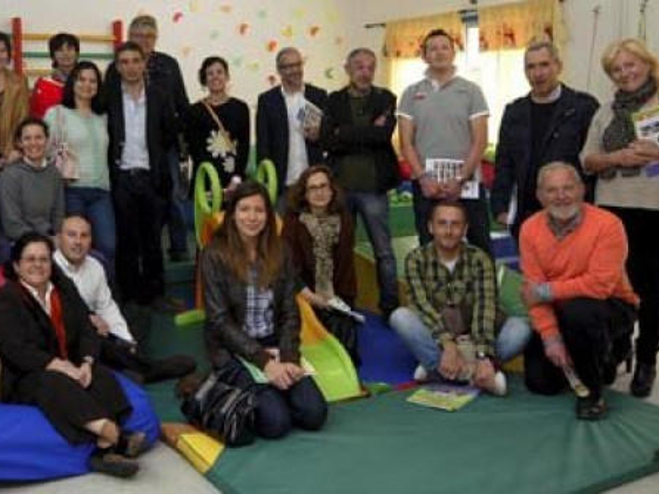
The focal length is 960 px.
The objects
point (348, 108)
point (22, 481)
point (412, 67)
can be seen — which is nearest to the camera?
point (22, 481)

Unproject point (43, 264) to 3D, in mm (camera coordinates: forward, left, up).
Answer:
(3220, 983, -61)

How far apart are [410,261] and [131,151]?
4.76 ft

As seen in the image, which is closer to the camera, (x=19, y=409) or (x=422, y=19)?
(x=19, y=409)

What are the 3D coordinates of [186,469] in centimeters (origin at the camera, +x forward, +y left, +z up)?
(313, 47, -73)

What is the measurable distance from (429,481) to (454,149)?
1885 mm

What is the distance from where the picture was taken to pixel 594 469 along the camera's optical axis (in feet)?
10.2

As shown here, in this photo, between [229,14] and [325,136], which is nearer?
[325,136]

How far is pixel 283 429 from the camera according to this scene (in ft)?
10.8

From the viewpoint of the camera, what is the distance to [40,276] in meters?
3.22

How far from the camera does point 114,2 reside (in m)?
7.49

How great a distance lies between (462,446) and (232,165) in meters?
2.23

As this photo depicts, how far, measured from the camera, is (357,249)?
5.13 meters

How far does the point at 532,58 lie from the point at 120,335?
2032 millimetres

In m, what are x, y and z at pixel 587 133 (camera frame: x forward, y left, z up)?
(4.04, -1.04, 0.46)

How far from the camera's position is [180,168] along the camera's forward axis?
17.4ft

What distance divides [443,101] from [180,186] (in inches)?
66.2

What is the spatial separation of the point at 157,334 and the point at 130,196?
0.67 meters

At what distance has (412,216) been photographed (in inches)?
241

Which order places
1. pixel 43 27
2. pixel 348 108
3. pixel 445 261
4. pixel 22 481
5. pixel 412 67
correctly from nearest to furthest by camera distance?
pixel 22 481, pixel 445 261, pixel 348 108, pixel 43 27, pixel 412 67

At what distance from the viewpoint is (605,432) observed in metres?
3.43

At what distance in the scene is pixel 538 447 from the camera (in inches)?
129
